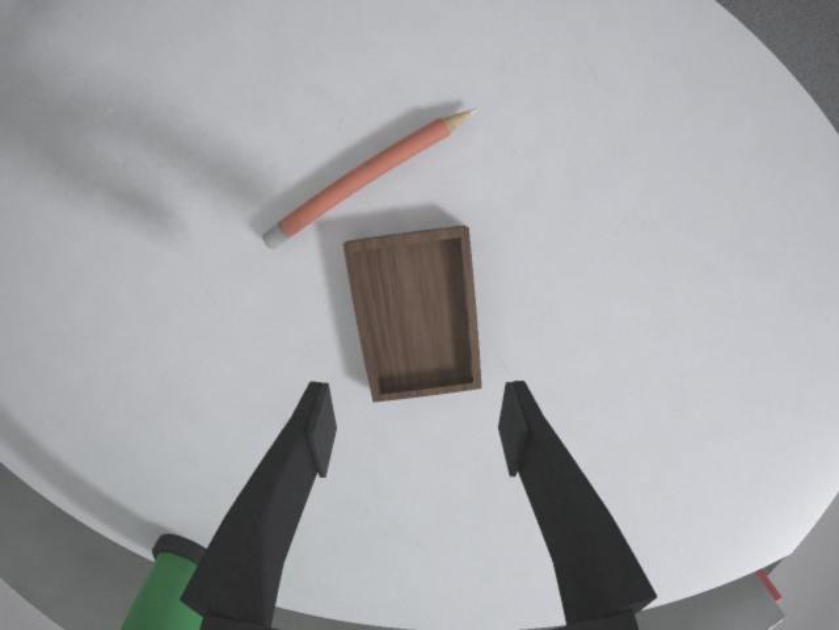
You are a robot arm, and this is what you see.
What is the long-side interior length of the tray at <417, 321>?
81mm
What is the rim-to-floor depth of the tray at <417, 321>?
8mm
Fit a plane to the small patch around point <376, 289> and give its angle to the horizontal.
0 deg
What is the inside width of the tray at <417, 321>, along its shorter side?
54mm
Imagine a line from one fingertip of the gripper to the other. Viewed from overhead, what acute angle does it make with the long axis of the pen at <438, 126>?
31 deg
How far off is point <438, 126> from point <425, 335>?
110mm
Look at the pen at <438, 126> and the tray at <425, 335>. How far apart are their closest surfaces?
19mm
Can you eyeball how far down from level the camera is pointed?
72 deg
